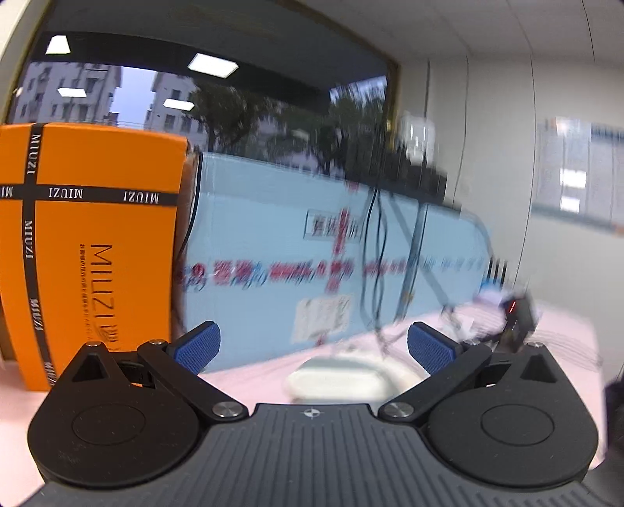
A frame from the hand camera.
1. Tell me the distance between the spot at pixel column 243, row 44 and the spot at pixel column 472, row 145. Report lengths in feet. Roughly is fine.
9
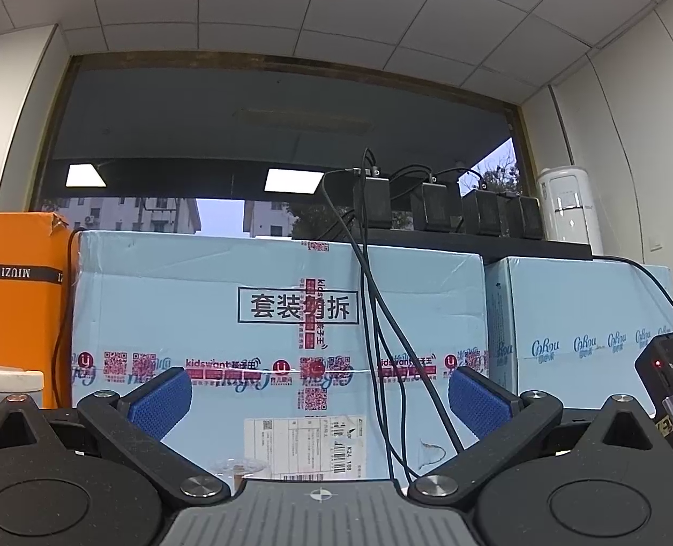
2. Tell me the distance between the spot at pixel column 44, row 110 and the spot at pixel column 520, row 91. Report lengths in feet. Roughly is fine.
11
